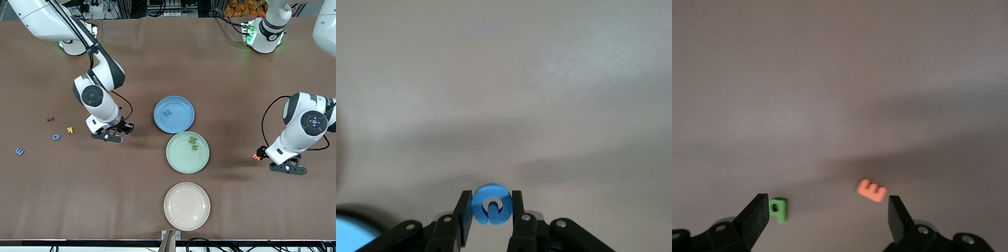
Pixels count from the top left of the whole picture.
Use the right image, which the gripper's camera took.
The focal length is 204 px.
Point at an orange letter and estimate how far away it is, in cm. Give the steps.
Position in the image: (871, 189)
Endpoints: (858, 184), (884, 196)
Apparent span = √((884 - 858)² + (196 - 184)²) = 29 px
Physical span ≈ 3.7 cm
Depth = focal length · physical span / apparent span = 204 · 3.7 / 29 = 26.0 cm
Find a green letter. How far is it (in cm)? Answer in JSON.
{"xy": [778, 209], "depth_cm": 27.6}
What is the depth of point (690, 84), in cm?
28.1
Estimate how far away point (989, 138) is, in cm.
24.8
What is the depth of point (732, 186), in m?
0.28
